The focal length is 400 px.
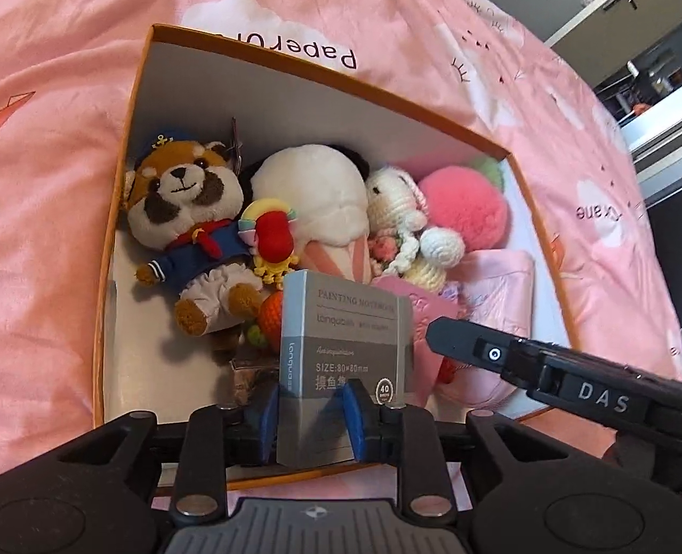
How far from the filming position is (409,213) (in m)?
0.29

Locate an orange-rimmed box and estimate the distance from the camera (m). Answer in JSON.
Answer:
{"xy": [313, 72], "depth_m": 0.221}

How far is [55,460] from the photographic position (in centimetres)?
5.7

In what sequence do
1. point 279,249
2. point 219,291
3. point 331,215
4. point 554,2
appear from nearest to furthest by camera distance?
1. point 219,291
2. point 279,249
3. point 331,215
4. point 554,2

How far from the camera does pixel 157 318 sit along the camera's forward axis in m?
0.22

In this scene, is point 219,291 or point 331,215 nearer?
point 219,291

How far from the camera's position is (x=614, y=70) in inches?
72.32

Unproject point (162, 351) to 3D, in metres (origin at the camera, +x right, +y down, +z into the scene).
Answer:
(-0.103, 0.043, 0.211)

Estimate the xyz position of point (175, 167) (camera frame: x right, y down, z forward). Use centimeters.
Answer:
(-9.1, -6.2, 20.1)

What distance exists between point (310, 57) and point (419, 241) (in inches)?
7.93

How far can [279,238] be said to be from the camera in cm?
21.8

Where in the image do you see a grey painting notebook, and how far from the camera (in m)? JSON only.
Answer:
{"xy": [344, 333], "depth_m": 0.151}

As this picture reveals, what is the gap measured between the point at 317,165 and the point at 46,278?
17.9 centimetres

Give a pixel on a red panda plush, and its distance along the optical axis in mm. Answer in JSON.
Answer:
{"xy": [185, 189], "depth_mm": 200}

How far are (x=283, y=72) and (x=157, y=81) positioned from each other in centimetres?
7.6

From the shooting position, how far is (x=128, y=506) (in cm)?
5.1

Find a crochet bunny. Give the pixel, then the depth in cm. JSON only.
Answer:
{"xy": [403, 205], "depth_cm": 29.4}

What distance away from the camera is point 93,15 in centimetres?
23.0

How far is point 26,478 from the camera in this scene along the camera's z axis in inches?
1.94

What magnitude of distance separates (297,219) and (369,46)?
246 mm

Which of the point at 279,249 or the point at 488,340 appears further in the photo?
the point at 279,249

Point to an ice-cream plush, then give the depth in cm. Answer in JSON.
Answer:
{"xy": [313, 194], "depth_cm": 24.0}

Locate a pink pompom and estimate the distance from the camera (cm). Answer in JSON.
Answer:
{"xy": [463, 210], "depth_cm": 29.5}
